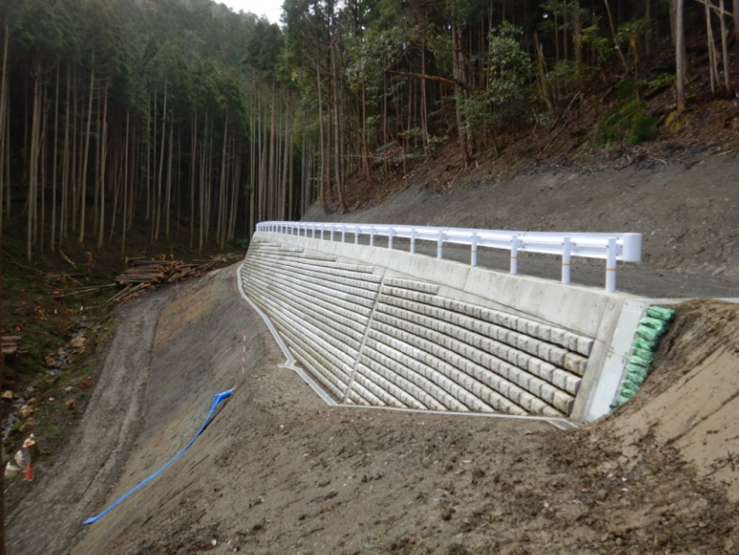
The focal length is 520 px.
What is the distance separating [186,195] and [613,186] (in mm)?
43172

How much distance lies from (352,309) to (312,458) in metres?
6.09

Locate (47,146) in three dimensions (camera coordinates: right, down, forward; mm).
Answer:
(-19433, -7911, 31947)

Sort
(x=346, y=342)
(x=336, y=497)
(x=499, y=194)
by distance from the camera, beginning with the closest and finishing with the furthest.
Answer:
(x=336, y=497) → (x=346, y=342) → (x=499, y=194)

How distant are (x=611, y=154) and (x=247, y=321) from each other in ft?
39.0

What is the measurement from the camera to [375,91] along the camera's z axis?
2992 centimetres

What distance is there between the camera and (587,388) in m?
5.06

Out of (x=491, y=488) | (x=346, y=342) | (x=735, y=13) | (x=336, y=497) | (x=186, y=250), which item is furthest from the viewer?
(x=186, y=250)

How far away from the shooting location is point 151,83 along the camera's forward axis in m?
40.8

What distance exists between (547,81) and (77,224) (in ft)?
96.6

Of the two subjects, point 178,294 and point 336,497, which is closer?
point 336,497

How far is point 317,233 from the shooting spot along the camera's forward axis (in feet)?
70.6

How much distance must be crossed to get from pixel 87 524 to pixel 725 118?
15397mm

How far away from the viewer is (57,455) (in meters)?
11.7

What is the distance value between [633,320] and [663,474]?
72.5 inches

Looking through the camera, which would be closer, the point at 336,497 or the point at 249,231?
the point at 336,497

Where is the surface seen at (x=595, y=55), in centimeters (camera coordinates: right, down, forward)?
(821, -805, 1851)

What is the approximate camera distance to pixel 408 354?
8.78 m

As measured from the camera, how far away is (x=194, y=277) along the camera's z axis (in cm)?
3047

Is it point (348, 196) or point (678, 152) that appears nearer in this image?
point (678, 152)

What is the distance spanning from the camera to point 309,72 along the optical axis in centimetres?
3131

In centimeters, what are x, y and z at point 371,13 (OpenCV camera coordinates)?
(14, -1503, 2944)

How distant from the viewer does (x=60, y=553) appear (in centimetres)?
825
